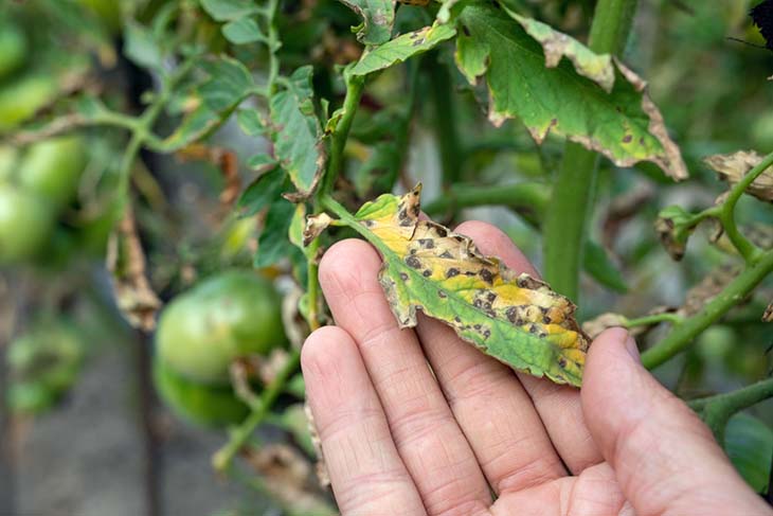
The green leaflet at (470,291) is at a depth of 13.9 in.
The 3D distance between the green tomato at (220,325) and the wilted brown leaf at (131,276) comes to 2.0 in.
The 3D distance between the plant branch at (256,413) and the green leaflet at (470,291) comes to 5.5 in.
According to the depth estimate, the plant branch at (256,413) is 18.3 in from the camera.
